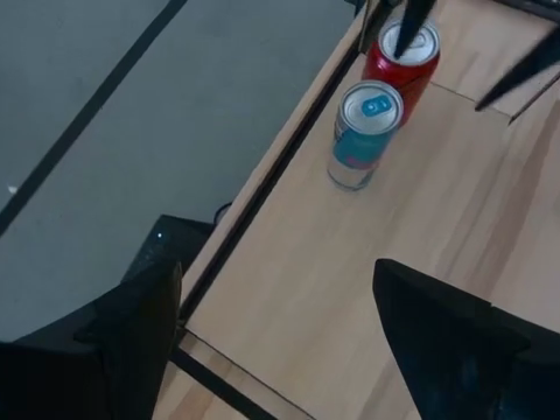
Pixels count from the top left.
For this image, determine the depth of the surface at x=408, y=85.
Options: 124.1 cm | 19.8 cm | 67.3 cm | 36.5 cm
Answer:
36.5 cm
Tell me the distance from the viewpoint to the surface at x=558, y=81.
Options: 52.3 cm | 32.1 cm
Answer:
52.3 cm
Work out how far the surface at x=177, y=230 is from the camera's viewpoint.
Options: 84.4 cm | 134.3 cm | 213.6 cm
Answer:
84.4 cm
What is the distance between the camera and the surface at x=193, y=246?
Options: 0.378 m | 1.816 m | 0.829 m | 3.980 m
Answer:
0.829 m
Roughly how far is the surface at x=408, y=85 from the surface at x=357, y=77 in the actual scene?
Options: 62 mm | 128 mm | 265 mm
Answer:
128 mm
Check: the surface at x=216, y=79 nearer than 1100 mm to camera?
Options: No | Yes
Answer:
No
